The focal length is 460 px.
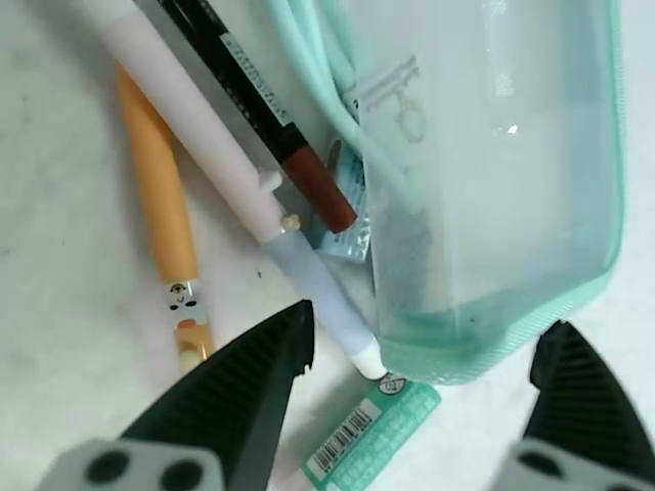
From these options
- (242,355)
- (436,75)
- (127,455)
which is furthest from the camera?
(436,75)

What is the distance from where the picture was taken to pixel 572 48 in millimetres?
186

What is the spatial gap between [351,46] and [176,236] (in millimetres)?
79

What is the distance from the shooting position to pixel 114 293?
0.126 m

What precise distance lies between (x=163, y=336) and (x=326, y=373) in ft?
0.174

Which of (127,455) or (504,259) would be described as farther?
(504,259)

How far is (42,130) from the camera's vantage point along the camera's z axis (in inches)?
4.59

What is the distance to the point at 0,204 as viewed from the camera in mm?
114

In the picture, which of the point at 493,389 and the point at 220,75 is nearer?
the point at 220,75

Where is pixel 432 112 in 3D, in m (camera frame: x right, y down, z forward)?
(0.033, -0.046, 0.160)

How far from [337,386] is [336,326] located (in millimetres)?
24

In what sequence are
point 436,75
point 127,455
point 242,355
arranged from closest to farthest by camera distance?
point 127,455 → point 242,355 → point 436,75

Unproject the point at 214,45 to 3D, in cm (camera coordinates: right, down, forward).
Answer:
(-3.2, -5.1, 11.9)

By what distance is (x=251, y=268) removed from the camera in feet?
0.457

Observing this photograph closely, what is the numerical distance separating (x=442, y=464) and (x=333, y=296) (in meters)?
0.084

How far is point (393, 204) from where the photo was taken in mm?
133

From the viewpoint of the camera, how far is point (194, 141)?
0.122 metres

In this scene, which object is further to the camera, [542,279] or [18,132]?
[542,279]

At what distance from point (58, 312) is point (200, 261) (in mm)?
38

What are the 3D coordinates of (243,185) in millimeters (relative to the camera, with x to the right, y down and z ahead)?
(-26, -16, 126)

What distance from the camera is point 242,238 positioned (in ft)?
0.452

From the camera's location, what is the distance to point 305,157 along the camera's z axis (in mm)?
125

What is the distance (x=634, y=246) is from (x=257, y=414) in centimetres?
19.3
